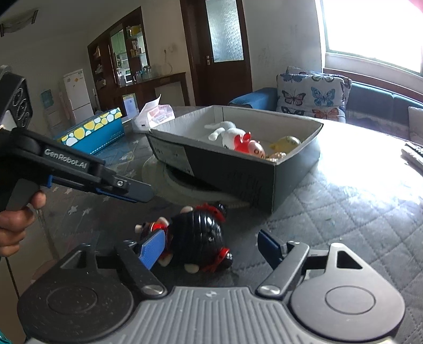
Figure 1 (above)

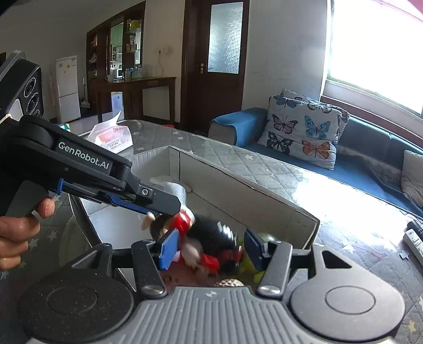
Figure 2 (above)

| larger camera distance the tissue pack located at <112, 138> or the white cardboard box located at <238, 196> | The tissue pack. |
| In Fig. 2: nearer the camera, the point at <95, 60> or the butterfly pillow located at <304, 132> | The butterfly pillow located at <304, 132>. |
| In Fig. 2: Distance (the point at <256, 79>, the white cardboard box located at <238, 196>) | 183.5 centimeters. |
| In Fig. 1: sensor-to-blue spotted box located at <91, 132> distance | 48.4 centimeters. |
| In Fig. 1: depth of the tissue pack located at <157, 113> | 59.2 centimeters. |
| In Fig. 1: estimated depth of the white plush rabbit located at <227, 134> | 34.7 centimeters. |
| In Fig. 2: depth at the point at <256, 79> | 178.2 centimeters. |
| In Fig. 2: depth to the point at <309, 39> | 133.4 centimeters. |
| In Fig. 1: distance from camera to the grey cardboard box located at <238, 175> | 24.4 centimeters. |
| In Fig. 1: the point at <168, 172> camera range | 36.5 centimeters. |
